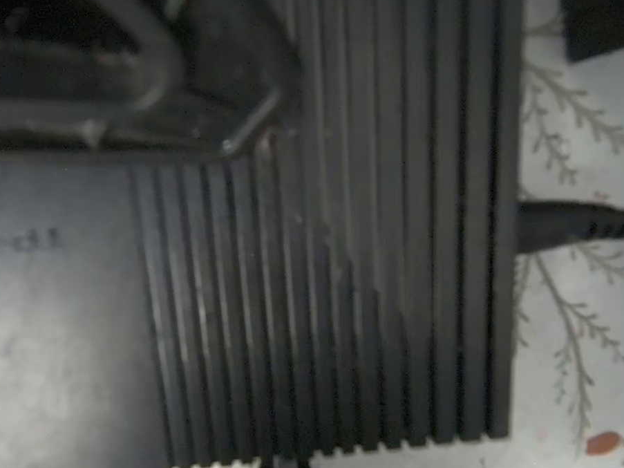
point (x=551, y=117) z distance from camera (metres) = 0.09
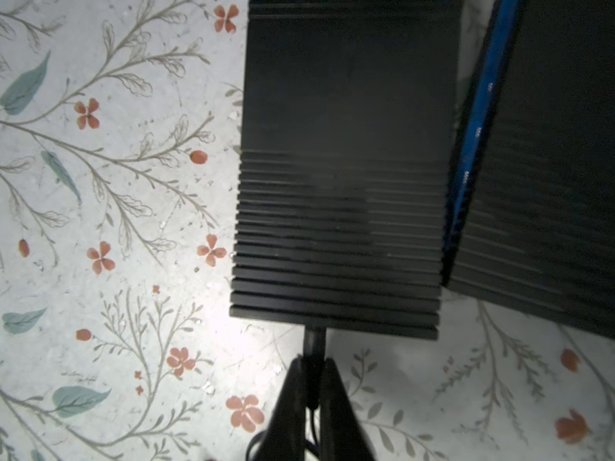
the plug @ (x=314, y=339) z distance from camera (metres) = 0.09
